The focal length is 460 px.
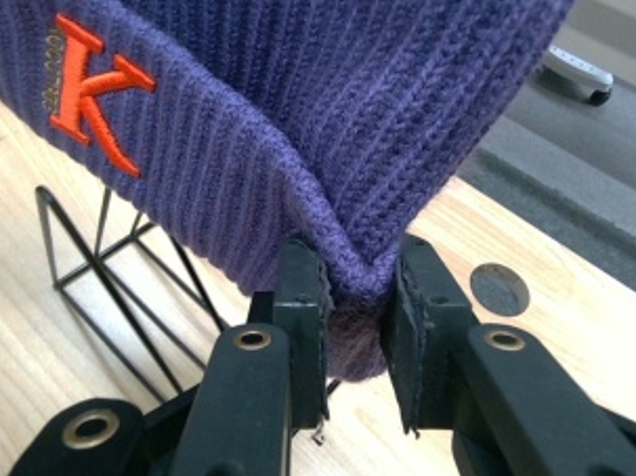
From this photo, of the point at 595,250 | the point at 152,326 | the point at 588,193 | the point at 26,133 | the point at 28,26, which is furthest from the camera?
the point at 588,193

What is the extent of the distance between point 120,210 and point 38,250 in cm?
6.5

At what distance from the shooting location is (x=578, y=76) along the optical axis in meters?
1.533

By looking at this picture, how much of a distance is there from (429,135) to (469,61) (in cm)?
1.2

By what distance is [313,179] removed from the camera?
8.6 cm

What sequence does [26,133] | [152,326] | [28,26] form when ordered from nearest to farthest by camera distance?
[28,26] < [152,326] < [26,133]

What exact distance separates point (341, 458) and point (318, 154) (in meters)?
0.243

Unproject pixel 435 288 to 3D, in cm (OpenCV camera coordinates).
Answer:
(2.0, 0.8, 7.7)

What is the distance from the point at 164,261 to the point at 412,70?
30.3 centimetres

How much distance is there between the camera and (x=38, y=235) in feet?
1.123

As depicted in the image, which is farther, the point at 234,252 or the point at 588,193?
the point at 588,193

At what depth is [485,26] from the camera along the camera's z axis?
0.216ft

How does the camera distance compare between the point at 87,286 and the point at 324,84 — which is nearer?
the point at 324,84

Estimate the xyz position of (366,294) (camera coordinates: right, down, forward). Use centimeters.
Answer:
(0.9, 1.0, 8.3)

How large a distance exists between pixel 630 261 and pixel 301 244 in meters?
1.359

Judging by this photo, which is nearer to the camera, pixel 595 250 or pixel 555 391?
pixel 555 391

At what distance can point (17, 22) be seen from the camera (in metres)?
0.119

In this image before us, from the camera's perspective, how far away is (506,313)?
353mm

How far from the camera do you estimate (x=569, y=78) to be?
1.579 metres

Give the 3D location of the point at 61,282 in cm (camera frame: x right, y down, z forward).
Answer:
(-18.1, 3.1, 31.9)

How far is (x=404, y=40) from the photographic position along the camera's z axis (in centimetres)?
7.3

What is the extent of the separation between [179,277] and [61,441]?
0.291m

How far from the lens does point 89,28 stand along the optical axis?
0.118m
